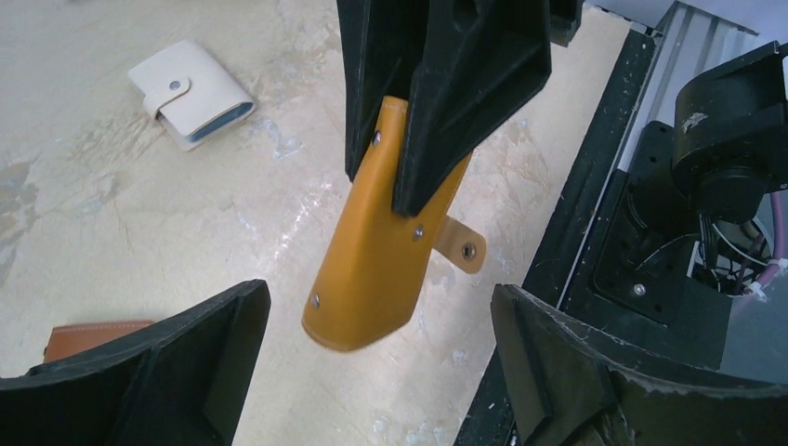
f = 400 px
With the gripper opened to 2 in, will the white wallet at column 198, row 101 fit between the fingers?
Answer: No
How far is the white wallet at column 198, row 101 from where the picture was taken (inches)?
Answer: About 14.4 in
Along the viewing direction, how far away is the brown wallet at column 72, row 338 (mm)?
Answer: About 279 mm
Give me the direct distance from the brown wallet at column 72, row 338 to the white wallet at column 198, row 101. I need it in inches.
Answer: About 8.5 in
